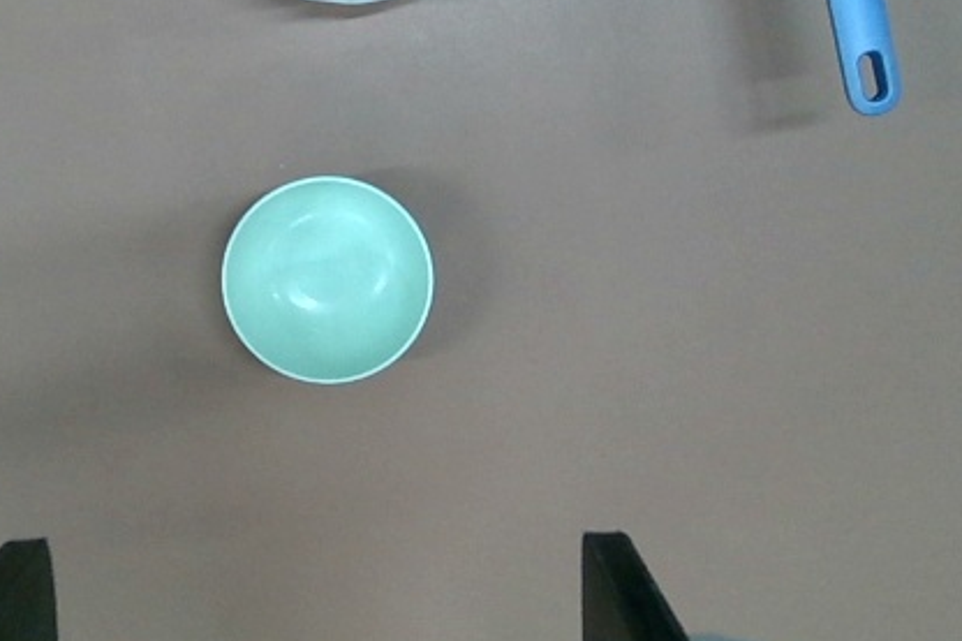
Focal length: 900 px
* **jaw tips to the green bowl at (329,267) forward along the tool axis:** 18 inches
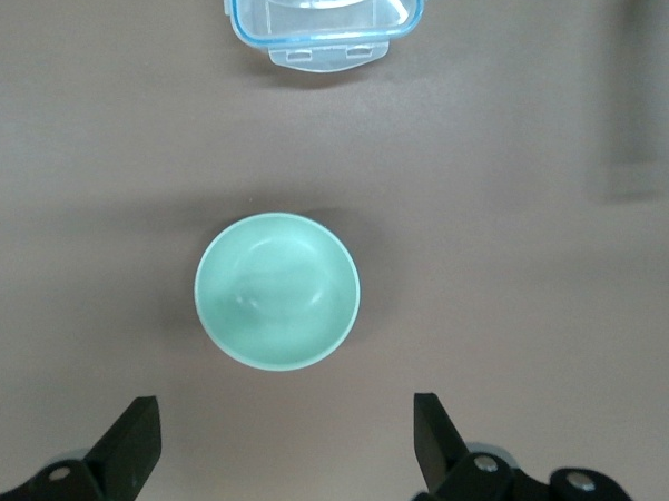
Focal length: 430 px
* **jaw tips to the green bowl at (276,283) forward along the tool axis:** 9 inches
